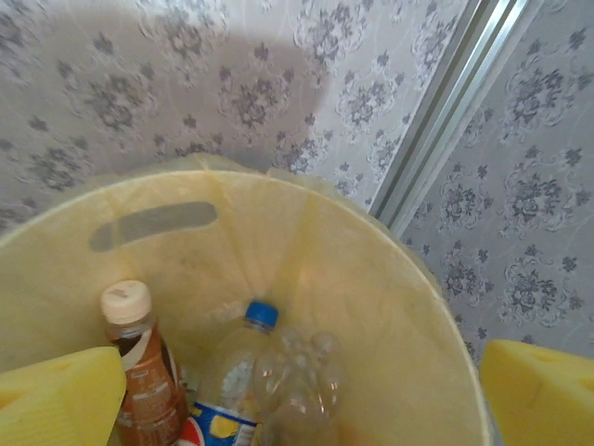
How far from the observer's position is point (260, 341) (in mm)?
343

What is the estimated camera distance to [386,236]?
234mm

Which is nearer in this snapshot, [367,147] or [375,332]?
[375,332]

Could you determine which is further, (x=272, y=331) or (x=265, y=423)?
(x=272, y=331)

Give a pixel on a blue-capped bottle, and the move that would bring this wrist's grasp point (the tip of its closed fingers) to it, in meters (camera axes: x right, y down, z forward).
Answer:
(244,367), offset (-0.050, 0.096, 0.235)

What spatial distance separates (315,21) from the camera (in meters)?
0.29

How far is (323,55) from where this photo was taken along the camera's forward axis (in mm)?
313

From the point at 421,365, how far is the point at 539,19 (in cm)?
29.1

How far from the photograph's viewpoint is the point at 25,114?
10.78 inches

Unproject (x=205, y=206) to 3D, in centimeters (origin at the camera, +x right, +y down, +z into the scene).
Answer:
(-6.8, -1.2, 26.6)

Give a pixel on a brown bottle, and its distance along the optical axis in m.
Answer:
(139, 373), 0.263 m

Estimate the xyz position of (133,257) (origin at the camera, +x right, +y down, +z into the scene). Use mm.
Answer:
(-123, 26, 269)

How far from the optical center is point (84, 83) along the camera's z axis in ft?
0.89

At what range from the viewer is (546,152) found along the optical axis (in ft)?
0.98

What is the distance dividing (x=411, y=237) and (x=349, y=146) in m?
0.16

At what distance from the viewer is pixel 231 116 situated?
33.0cm

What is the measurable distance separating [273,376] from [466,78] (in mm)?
330

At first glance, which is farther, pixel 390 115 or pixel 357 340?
pixel 390 115

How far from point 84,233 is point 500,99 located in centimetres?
36.1
